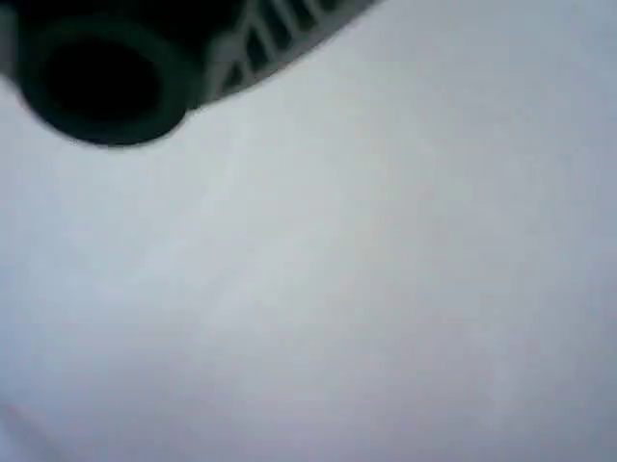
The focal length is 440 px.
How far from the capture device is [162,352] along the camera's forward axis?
24.4 centimetres

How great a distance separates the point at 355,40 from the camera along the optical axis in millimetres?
177

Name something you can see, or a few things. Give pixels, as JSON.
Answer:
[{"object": "sleeve", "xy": [100, 82]}]

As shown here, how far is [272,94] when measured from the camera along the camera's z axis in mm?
186

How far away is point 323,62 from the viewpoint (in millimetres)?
181

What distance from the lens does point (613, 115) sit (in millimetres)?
184
